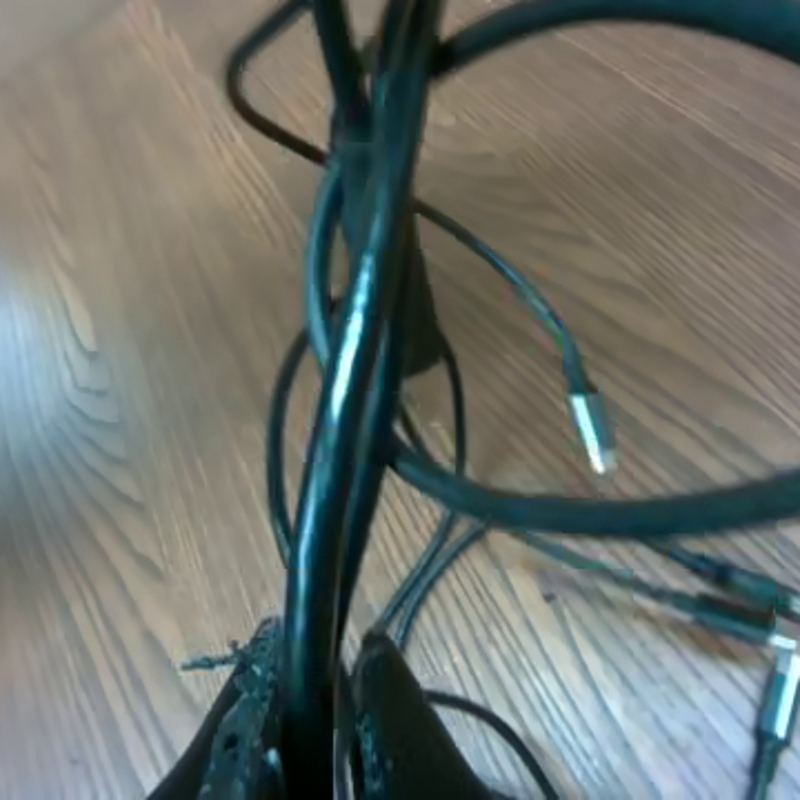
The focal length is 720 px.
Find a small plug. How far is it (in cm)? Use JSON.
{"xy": [587, 407], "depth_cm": 33.4}
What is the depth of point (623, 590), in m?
0.291
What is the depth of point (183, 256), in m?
0.505
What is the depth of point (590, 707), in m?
0.274
